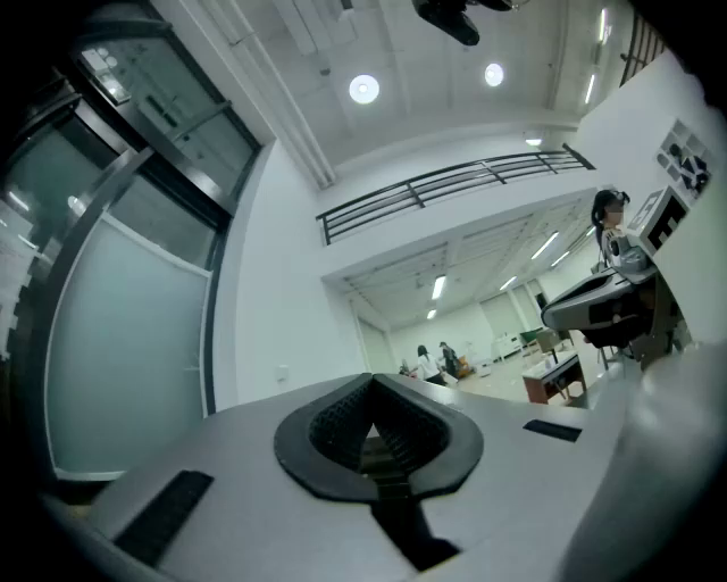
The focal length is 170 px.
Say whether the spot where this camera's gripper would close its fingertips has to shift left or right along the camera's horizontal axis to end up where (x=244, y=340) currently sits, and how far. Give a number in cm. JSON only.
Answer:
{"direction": "left", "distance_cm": 71.7}

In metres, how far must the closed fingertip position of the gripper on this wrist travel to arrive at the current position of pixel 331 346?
1.896

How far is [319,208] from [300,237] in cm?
159.2

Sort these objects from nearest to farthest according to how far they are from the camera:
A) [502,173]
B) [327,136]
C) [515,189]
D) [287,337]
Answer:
1. [287,337]
2. [515,189]
3. [502,173]
4. [327,136]

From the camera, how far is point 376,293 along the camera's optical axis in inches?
149.26

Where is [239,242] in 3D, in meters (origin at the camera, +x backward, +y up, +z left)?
(-1.080, 0.356, 0.964)

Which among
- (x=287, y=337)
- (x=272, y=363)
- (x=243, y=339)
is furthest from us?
(x=287, y=337)

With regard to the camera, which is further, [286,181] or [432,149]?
[432,149]

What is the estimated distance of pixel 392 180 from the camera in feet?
9.834

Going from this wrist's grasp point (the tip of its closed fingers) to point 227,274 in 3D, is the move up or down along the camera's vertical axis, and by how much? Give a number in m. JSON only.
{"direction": "up", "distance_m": 0.162}

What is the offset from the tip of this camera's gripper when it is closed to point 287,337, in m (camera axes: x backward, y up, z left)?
(-1.121, -0.309, 0.629)

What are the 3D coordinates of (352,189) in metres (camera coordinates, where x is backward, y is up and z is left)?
(-3.194, 2.064, 0.319)

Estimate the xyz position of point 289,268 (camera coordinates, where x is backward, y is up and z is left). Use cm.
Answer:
(-156.5, 20.8, 76.7)

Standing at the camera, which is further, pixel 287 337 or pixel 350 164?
pixel 350 164

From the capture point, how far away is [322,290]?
2174 mm

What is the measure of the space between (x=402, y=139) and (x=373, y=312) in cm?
417.3

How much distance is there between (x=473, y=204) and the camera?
6.350 feet

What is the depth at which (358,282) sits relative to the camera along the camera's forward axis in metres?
3.172

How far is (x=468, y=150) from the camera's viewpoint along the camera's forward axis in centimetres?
277.1

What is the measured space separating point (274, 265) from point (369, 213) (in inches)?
71.24

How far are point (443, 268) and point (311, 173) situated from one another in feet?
10.879

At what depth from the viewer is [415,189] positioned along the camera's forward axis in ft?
8.255

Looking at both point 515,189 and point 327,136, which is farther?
point 327,136

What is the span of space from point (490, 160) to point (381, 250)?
2807mm

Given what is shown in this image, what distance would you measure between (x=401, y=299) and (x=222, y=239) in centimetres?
397.2

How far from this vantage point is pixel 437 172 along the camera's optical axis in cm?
248.3

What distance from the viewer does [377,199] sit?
8.649 ft
